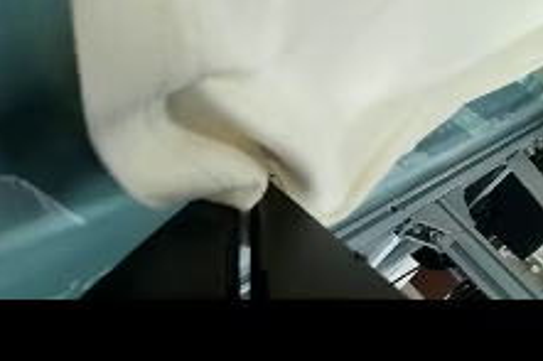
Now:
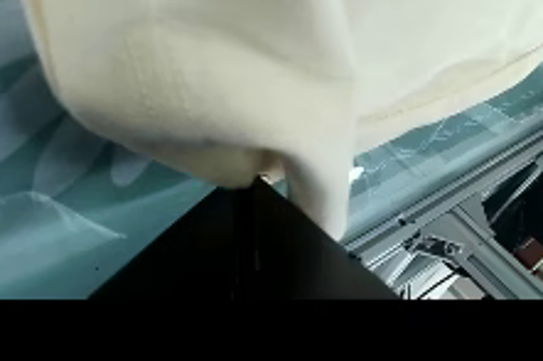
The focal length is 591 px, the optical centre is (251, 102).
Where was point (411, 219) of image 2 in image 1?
[402, 207]
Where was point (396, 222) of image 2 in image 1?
[389, 208]
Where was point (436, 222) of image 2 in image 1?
[424, 210]
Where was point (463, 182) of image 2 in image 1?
[446, 176]
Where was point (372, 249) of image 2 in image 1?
[365, 234]
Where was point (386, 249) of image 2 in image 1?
[379, 232]
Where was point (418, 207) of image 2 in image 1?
[408, 196]
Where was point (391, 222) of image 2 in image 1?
[384, 208]
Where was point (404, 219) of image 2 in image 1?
[395, 206]
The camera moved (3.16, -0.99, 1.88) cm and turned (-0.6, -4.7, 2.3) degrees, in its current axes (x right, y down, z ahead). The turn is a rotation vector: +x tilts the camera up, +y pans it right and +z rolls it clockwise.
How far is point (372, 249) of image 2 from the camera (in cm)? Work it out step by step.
In image 1: (365, 234)
Lens distortion: small
Without the rotation = (365, 234) rotated by (0.6, 4.7, -2.3) degrees = (421, 224)
Parallax in x = 421 - 372 = 49 px
Pixels from centre = 421 - 251 = 170 px
Depth = (focal length · move right - pixels from centre · move ahead) / parallax = (591 · 3.16 - 170 · 1.88) / 49 = (1867.56 - 319.6) / 49 = 1547.96 / 49 = 31.6 cm
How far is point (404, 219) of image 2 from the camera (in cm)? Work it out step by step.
In image 1: (395, 206)
Lens distortion: small
Without the rotation = (395, 206) rotated by (0.6, 4.7, -2.3) degrees = (451, 195)
Parallax in x = 451 - 404 = 47 px
Pixels from centre = 451 - 251 = 200 px
Depth = (focal length · move right - pixels from centre · move ahead) / parallax = (591 · 3.16 - 200 · 1.88) / 47 = (1867.56 - 376) / 47 = 1491.56 / 47 = 31.7 cm
